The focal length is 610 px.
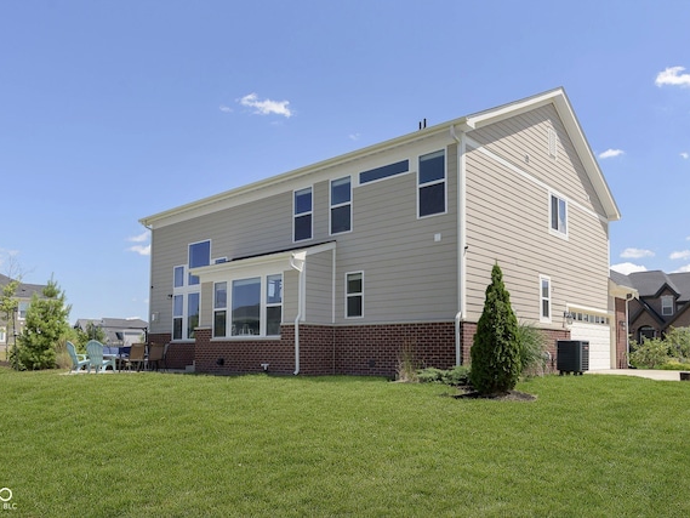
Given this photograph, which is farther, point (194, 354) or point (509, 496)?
point (194, 354)

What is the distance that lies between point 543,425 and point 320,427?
298cm

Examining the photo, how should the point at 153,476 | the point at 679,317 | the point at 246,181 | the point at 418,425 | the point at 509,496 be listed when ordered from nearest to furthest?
the point at 509,496
the point at 153,476
the point at 418,425
the point at 246,181
the point at 679,317

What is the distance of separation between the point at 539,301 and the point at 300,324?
660 cm

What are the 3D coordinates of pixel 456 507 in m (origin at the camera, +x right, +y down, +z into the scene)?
(1.01, 2.26, 5.50)

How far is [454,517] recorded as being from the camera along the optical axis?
530cm

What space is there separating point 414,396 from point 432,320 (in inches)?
160

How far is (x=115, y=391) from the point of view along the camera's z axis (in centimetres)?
1104

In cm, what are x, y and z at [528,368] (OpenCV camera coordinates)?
(375, 224, 1238)

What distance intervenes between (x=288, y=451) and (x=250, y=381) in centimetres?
552

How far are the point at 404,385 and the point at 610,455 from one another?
501 centimetres

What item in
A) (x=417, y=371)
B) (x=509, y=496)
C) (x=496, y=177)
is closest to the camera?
(x=509, y=496)

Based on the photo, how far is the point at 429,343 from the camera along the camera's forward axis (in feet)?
45.6

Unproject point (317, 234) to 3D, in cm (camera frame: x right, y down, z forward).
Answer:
(-78, -68, 1705)

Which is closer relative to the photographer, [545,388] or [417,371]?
[545,388]

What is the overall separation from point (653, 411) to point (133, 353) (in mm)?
14310

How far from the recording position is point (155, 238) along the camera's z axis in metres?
23.4

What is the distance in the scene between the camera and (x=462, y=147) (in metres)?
14.0

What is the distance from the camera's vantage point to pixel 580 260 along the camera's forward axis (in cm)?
1922

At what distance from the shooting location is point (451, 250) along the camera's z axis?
13828mm

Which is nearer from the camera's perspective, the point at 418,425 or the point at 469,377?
the point at 418,425

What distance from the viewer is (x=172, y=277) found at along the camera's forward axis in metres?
22.3

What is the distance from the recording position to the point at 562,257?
18.1 m
